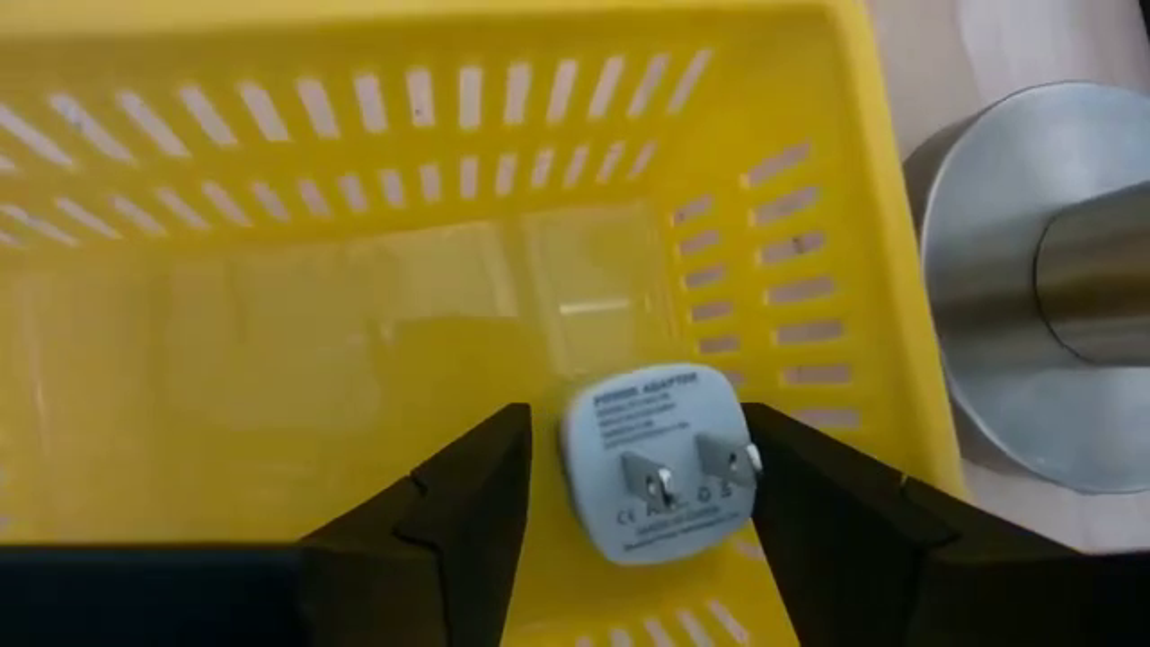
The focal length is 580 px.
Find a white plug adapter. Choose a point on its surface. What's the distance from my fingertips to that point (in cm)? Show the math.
Where the fingertips would meet: pixel (635, 425), depth ≈ 10.9 cm
White plug adapter: pixel (651, 457), depth ≈ 8.0 cm
Forward = object depth − fingertip depth = 8.0 − 10.9 = -2.9 cm
Right of the fingertips ≈ -0.1 cm
Down from the fingertips ≈ 0.0 cm
Straight-line distance = √(forward² + right² + down²) = √((-2.9)² + (-0.1)² + 0.0²) = 2.9 cm
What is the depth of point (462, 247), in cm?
11.4
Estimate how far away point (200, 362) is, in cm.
10.2
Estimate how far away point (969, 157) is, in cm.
12.3
